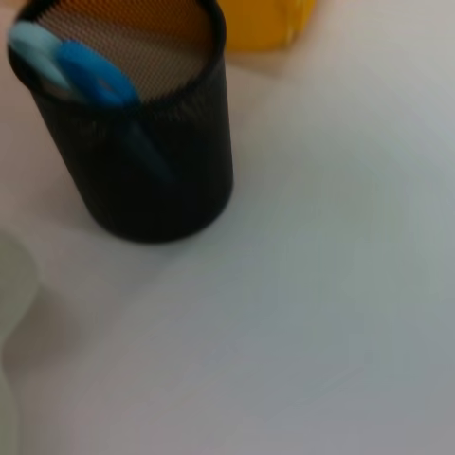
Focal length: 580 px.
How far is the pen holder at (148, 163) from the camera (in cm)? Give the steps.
Actual span ≈ 7.5 cm
Opposite edges: (45, 124), (227, 114)
Apparent span = √((227 - 45)² + (124 - 114)²) = 182 px
Depth = focal length × actual span / apparent span = 580 × 7.5 / 182 = 23.9 cm
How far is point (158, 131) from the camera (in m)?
0.221
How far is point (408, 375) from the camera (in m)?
0.266
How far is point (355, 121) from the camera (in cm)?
34.6
